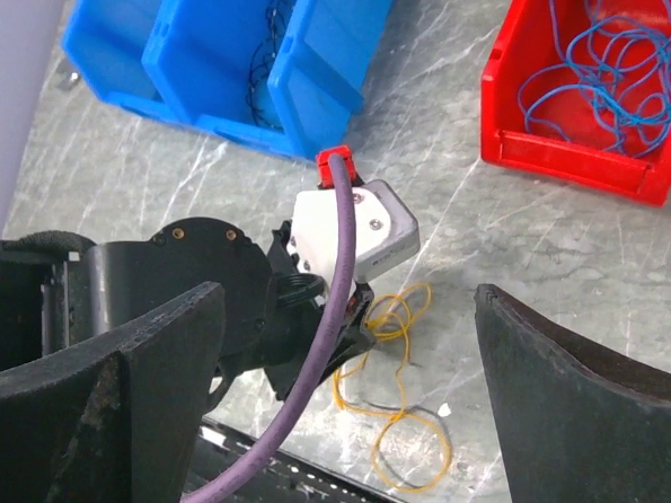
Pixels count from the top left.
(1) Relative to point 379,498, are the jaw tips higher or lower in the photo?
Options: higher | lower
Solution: higher
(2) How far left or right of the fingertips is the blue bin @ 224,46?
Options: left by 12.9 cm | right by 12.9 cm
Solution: left by 12.9 cm
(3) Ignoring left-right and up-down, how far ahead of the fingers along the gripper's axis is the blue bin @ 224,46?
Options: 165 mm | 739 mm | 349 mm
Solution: 349 mm
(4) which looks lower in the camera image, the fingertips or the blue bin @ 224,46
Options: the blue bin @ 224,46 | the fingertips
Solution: the fingertips
